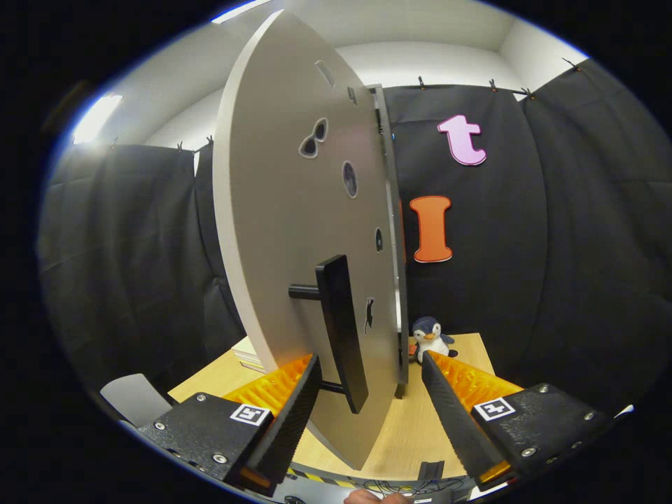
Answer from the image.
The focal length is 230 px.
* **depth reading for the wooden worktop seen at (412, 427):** 15.2in
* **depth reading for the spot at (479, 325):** 30.7in
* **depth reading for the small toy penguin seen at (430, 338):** 24.1in
